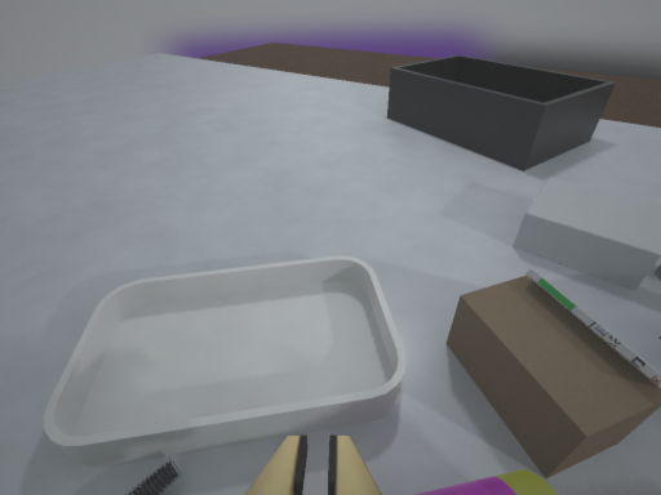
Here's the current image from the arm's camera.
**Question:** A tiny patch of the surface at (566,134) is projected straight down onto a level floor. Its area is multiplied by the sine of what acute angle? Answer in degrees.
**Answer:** 0

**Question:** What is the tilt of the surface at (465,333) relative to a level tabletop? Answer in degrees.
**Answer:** 90

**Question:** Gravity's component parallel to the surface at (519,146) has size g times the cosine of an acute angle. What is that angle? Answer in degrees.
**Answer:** 0

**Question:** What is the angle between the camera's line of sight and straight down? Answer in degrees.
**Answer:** 52

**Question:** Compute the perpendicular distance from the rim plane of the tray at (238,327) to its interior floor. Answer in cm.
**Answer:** 2.4

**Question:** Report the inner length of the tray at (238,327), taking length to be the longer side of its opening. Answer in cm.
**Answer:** 19.9

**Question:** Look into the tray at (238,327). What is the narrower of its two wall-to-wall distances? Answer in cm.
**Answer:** 11.6

